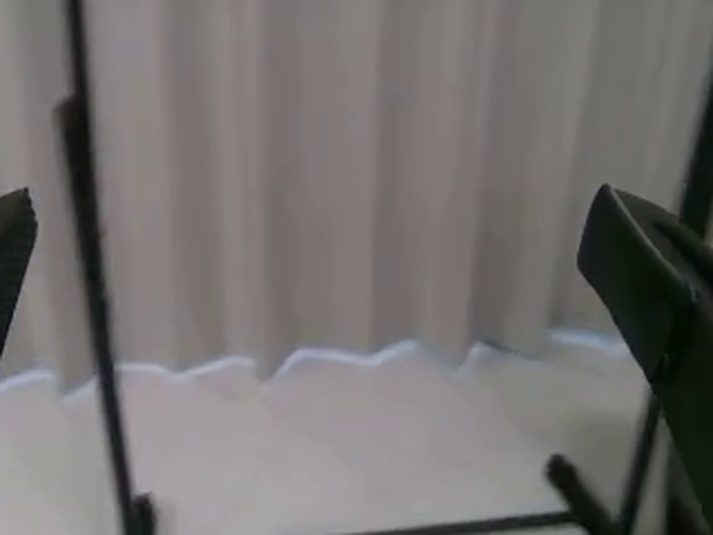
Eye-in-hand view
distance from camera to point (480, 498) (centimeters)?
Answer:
129.3 cm
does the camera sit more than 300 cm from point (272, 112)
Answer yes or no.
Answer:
no
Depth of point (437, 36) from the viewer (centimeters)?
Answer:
136.0 cm
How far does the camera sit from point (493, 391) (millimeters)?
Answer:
1569 mm
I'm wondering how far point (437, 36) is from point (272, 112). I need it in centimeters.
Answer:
33.8 cm
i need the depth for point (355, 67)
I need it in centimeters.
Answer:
134.6 cm
